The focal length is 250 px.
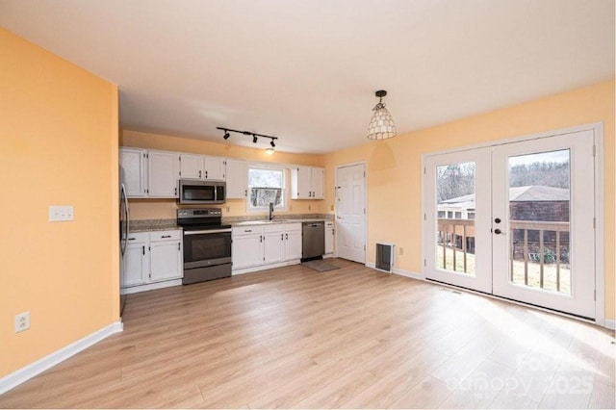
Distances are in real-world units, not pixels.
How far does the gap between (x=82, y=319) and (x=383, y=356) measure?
2.71 m

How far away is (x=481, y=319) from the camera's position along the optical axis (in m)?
2.79

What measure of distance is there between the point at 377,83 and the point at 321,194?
12.5 feet

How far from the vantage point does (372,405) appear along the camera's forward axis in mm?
1597

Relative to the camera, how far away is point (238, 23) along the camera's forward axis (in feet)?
5.72

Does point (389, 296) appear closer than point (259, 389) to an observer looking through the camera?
No

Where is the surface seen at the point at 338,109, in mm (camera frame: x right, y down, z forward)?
(401, -1267, 3318)

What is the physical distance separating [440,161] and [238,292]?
3678mm

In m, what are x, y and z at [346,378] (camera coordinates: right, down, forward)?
(0.29, 1.28, 1.85)

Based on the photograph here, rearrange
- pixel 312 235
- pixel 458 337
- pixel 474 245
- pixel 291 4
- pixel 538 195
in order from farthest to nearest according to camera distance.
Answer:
pixel 312 235
pixel 474 245
pixel 538 195
pixel 458 337
pixel 291 4

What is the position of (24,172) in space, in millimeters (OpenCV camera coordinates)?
(-2153, -245, 1905)

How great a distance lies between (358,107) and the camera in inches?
128

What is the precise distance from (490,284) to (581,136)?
79.6 inches

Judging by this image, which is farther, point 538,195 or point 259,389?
point 538,195

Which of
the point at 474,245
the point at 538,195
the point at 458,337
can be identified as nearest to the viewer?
the point at 458,337

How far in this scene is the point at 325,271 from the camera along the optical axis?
472cm

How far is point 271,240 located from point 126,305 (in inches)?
97.9

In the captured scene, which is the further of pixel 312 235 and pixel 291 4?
pixel 312 235

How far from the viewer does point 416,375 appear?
73.7 inches

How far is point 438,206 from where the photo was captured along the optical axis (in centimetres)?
399

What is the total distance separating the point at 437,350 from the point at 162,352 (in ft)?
7.88

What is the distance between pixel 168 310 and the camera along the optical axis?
306 cm

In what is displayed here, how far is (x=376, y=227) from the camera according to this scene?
4977 mm
